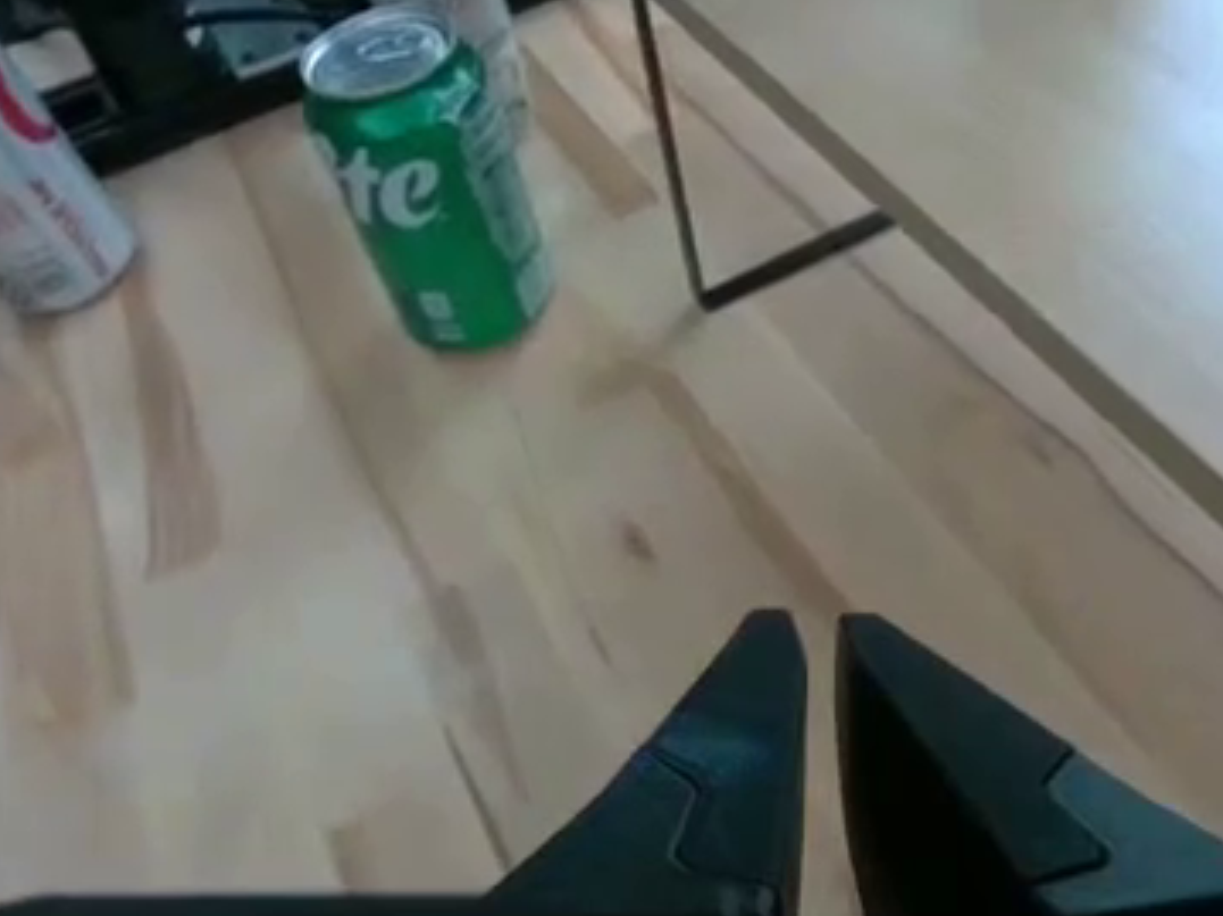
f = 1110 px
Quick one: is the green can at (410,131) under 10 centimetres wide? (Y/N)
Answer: Y.
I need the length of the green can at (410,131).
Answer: ~12.6 centimetres.
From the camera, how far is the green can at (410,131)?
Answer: ~36.5 centimetres.
